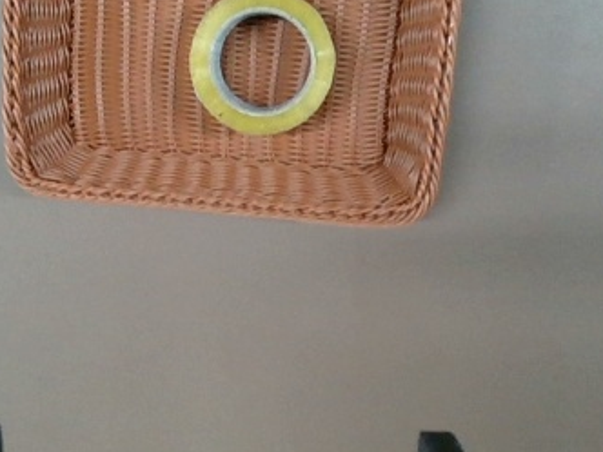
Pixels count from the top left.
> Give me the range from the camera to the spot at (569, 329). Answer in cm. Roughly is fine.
65 cm.
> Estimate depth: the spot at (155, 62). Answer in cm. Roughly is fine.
59 cm.
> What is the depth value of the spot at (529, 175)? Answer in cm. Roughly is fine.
62 cm.
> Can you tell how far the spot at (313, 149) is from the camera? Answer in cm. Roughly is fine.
61 cm.
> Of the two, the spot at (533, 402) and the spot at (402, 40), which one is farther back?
The spot at (533, 402).
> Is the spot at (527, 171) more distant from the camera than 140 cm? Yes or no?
No.
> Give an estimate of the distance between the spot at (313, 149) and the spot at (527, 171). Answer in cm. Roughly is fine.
19 cm.
